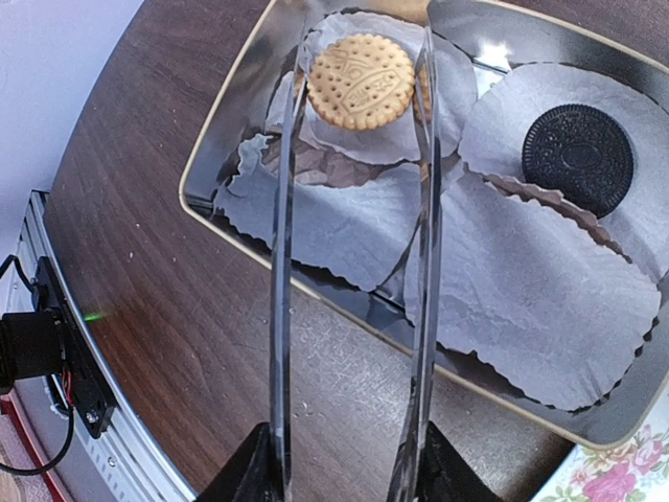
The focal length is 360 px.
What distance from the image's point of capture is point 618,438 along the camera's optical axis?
0.072 m

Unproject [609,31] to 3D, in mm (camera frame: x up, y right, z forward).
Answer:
(103, 129, 113)

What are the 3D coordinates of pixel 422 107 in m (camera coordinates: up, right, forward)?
(0.061, 0.036, 0.142)

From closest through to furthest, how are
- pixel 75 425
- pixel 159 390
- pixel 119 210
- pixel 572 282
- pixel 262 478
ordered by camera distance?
pixel 262 478 < pixel 572 282 < pixel 159 390 < pixel 119 210 < pixel 75 425

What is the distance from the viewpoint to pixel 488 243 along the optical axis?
4.95 inches

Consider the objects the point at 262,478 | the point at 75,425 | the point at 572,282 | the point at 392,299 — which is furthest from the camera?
the point at 75,425

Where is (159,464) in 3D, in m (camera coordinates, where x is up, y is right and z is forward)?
(-0.166, -0.139, 0.214)

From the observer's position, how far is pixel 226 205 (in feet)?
0.498

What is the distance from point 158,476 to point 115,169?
25.0 centimetres

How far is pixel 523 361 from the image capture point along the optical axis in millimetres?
116

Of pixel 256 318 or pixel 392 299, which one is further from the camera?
pixel 256 318

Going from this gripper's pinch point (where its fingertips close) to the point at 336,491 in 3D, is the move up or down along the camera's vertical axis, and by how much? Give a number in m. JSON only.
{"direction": "down", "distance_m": 0.073}

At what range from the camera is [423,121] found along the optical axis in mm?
142

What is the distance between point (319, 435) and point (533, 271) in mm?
127

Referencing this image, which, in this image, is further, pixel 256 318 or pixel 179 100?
pixel 179 100

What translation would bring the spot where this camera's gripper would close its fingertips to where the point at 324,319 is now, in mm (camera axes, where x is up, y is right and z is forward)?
(21, -9, 72)

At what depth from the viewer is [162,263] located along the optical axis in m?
0.214

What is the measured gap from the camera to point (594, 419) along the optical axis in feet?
0.292

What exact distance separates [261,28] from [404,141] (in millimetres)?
81

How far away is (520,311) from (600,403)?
50 mm

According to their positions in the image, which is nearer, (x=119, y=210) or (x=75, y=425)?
(x=119, y=210)

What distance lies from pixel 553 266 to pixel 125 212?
0.895ft

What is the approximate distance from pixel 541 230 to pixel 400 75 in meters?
0.086

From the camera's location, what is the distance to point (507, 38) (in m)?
0.113

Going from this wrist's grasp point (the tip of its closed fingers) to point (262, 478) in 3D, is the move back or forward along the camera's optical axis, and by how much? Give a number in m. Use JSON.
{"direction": "back", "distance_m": 0.022}

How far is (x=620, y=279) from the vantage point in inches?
3.87

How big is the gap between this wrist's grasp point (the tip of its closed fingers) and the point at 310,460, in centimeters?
9.3
